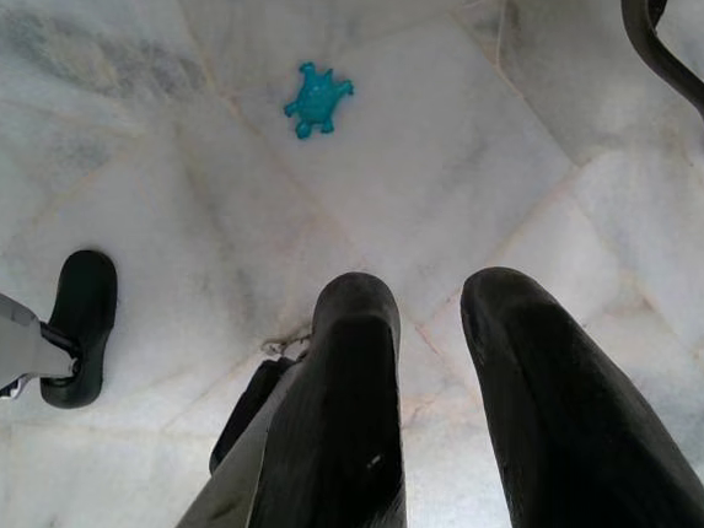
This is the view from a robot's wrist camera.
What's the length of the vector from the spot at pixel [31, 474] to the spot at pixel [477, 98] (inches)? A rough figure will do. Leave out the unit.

29

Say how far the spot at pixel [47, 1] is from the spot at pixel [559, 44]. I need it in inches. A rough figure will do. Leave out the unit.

25

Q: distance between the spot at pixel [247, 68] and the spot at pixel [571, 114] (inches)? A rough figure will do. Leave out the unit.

16

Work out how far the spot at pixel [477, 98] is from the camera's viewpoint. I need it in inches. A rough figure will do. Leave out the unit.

25

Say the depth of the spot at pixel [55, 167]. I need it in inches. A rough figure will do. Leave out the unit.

25

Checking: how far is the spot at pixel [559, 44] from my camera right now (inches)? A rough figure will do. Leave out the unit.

25

